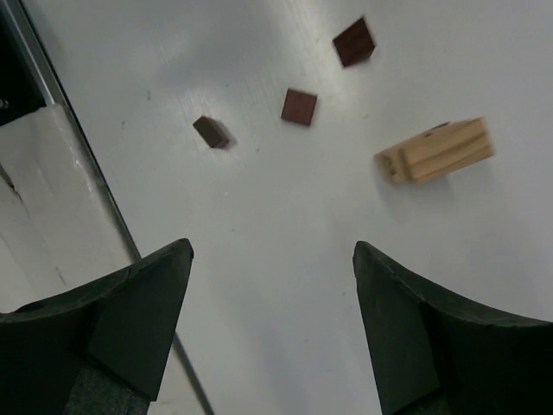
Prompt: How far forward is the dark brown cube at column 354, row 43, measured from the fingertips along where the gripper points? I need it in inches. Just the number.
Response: 9.1

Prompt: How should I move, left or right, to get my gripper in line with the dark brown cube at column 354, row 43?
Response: right

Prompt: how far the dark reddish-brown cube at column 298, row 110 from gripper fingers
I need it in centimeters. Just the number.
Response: 20.7

